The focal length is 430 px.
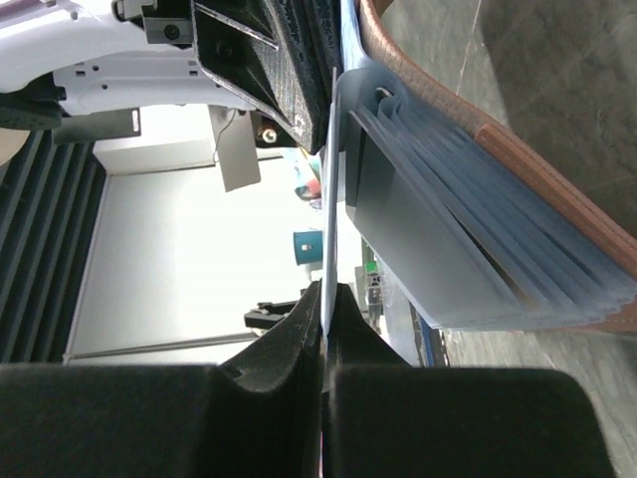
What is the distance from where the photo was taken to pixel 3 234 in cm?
308.1

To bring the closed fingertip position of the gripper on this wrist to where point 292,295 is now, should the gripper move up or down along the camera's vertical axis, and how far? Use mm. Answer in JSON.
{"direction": "down", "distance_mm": 379}

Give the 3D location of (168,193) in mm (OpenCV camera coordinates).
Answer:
(-1259, -383, 3736)

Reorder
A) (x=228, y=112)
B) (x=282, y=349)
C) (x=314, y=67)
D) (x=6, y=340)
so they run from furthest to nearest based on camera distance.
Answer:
(x=6, y=340) > (x=228, y=112) > (x=314, y=67) > (x=282, y=349)

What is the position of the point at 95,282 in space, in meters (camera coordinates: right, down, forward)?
(-1.712, 0.333, 3.426)

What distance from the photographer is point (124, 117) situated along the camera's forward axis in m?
1.043

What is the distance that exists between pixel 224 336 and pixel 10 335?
4.634ft

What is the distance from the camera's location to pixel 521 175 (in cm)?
9.5

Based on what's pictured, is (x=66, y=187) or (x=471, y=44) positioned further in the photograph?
(x=66, y=187)

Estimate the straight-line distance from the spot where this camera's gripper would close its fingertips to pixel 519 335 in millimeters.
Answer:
86

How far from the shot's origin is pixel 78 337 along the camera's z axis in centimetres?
324.9

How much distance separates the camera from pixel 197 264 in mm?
3342

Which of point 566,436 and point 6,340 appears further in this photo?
point 6,340

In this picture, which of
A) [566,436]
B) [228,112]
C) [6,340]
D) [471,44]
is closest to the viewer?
[566,436]

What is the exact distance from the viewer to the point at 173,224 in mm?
3554

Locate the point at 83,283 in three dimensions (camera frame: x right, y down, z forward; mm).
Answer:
(-1807, 341, 3437)

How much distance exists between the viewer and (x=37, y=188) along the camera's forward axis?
10.956ft

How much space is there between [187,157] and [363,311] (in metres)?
3.028

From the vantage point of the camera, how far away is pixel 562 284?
87 mm

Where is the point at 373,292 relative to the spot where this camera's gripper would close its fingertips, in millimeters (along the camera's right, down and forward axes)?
(113, 94, 755)

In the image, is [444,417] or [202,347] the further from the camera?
[202,347]

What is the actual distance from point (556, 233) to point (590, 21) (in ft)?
0.195

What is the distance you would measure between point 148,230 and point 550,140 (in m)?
3.724

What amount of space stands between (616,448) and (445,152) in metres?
0.095

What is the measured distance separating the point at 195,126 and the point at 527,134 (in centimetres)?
375.3

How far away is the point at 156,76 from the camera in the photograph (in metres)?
0.441

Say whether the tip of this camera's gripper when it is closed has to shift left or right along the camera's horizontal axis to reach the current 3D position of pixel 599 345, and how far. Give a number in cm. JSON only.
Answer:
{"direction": "right", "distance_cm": 7.5}
